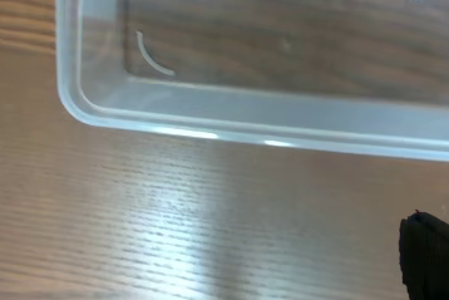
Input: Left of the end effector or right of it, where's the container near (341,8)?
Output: Right.
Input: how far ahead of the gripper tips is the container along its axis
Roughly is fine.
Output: Approx. 217 mm.
